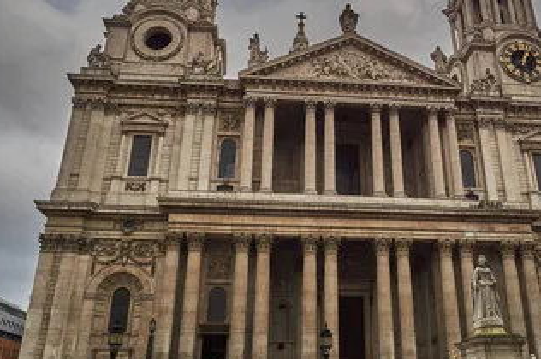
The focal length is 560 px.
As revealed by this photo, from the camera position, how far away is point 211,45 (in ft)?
128

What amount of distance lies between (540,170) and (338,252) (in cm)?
1492

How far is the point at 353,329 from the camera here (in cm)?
3221

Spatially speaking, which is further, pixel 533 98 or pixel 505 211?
pixel 533 98

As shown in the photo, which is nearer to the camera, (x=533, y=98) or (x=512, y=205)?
(x=512, y=205)

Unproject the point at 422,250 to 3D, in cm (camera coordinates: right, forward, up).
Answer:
(856, 3132, -401)

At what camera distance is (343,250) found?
106ft

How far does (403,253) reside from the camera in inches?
1136

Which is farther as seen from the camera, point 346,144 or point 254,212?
point 346,144

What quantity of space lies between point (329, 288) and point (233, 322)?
4.88 metres

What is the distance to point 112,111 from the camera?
35.1 m

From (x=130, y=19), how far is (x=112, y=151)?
34.3 ft

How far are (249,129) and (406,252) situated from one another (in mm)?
11366

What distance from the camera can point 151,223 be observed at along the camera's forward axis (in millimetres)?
31837

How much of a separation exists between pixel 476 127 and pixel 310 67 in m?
11.4

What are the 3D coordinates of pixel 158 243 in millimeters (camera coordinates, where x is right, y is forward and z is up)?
(-5952, 31271, -3429)

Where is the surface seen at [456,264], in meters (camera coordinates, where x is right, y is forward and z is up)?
(9.97, 29.61, -4.55)

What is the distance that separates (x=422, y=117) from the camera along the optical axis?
114ft

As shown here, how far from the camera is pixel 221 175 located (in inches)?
1321

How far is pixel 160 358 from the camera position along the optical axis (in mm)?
26729

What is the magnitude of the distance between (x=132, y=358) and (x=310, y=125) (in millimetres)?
15531
